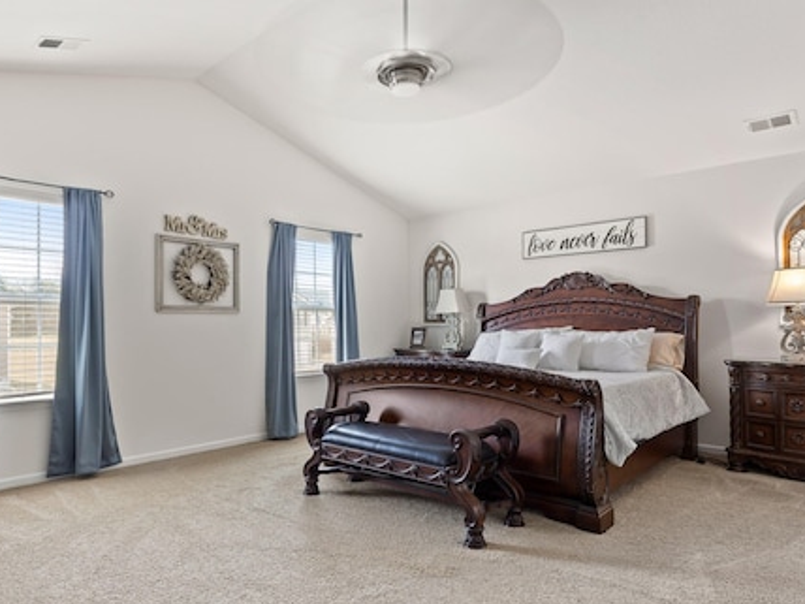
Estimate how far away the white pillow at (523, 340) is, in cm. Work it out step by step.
Opposite edges: (499, 339), (541, 338)
Physical size ≈ 35.2 cm
Size in the image = √((541 − 499)² + (339 − 338)²) = 42 px
Focal length ≈ 570 px
Depth = focal length × physical size ÷ size in the image = 570 × 35.2 ÷ 42 = 477.7 cm
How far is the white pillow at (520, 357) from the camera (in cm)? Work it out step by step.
Opposite edges: (496, 359), (539, 359)
Physical size ≈ 34.2 cm
Size in the image = 539 − 496 = 43 px
Depth = focal length × physical size ÷ size in the image = 570 × 34.2 ÷ 43 = 453.3 cm
